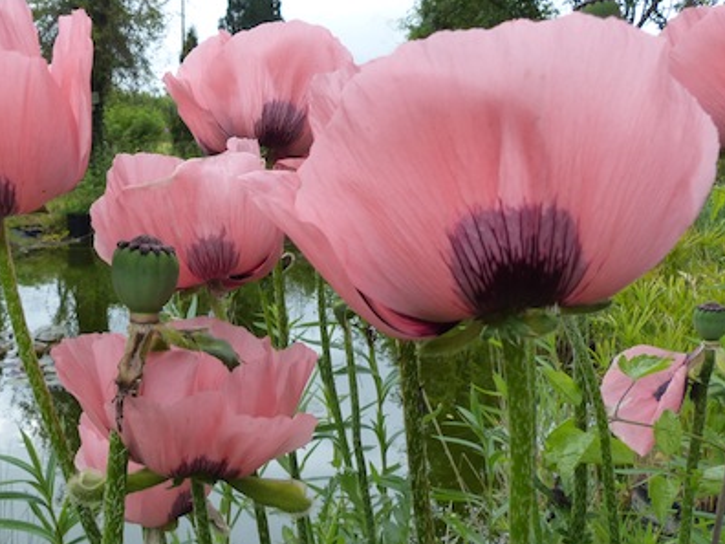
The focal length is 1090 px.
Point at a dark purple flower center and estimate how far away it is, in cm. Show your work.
Location: (515, 259)
Edge pixels: (451, 268), (581, 250)
Apparent size = sqrt((581 - 451)**2 + (268 - 250)**2) = 131 px
True size ~ 3.8 cm
Distance = focal length * true size / apparent size = 1090 * 3.8 / 131 = 31.6 cm
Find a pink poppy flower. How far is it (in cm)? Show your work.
Location: (498, 173)
Edge pixels: (282, 228), (707, 121)
Apparent size = sqrt((707 - 282)**2 + (228 - 121)**2) = 438 px
True size ~ 12.3 cm
Distance = focal length * true size / apparent size = 1090 * 12.3 / 438 = 30.6 cm
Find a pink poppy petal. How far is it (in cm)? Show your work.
Location: (643, 396)
Edge pixels: (621, 438), (667, 350)
Apparent size = sqrt((667 - 621)**2 + (438 - 350)**2) = 99 px
True size ~ 5.4 cm
Distance = focal length * true size / apparent size = 1090 * 5.4 / 99 = 59.5 cm
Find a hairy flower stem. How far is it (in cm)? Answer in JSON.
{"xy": [50, 409], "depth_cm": 41.0}
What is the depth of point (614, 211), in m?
0.30
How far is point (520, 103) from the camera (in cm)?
29.5
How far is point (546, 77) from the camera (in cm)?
29.2
